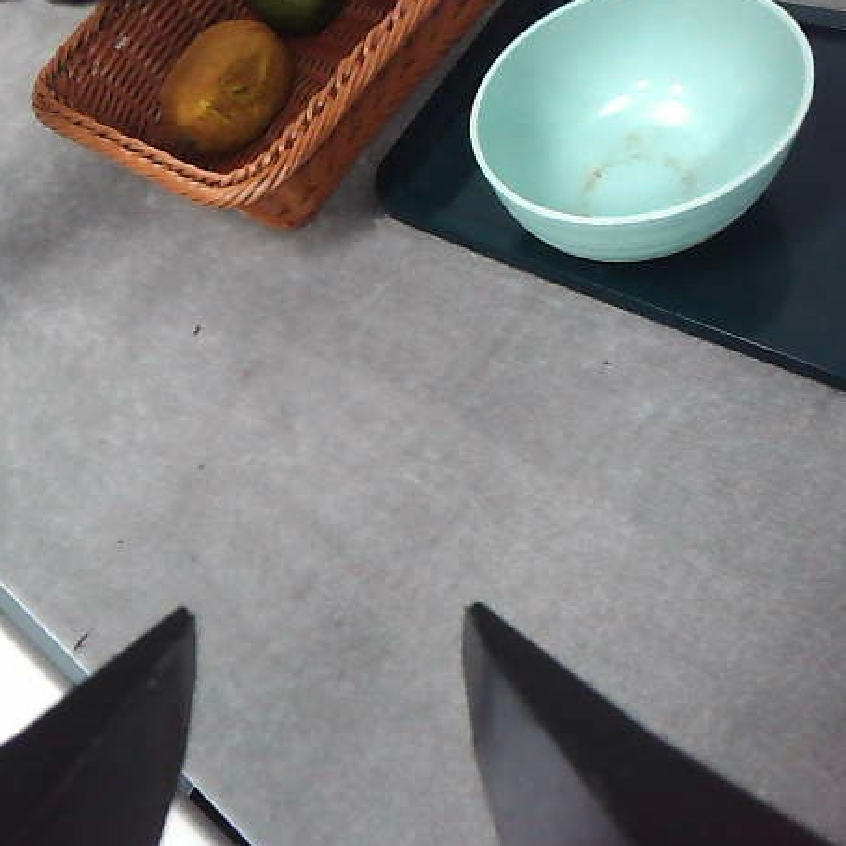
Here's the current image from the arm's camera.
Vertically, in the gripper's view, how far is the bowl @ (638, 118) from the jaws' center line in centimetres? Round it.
Up: 7 cm
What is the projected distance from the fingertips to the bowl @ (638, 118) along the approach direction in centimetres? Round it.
~28 cm
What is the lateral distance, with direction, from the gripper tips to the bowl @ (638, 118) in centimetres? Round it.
Right: 14 cm
